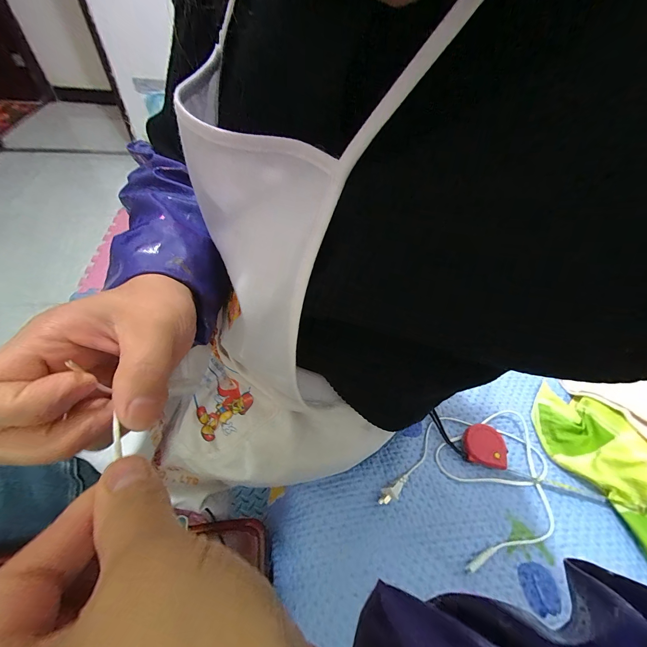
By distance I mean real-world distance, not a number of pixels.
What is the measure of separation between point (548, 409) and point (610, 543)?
17.8 centimetres

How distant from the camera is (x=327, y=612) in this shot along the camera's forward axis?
30.6 cm

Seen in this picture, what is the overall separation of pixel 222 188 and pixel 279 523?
438 mm

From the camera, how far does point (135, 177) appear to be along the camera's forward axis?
0.846 feet

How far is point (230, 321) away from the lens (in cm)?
25.0

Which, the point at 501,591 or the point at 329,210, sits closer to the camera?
the point at 329,210

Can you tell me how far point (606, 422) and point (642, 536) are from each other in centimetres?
14.8

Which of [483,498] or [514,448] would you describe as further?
[514,448]

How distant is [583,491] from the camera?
412mm

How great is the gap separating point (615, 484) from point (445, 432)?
0.763 ft

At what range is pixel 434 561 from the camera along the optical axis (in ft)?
1.125

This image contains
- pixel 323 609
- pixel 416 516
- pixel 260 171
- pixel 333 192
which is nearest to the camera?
pixel 333 192

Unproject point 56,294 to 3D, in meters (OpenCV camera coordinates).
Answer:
(-1.010, -0.110, 1.065)

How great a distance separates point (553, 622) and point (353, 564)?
9.13 inches

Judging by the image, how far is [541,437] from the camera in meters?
0.454

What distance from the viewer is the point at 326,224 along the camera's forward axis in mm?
150

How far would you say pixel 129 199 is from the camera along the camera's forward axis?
0.249 m

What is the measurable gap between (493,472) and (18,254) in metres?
1.363

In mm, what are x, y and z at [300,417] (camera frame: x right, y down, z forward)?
(-26, 106, 316)

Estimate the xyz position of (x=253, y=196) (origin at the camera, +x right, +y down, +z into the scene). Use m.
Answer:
(-0.046, -0.083, 0.184)

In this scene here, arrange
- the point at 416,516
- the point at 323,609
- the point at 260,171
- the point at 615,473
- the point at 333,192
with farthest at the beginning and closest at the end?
the point at 615,473 > the point at 416,516 > the point at 323,609 > the point at 260,171 > the point at 333,192

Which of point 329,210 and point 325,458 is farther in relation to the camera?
point 325,458

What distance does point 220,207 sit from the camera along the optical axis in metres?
0.207
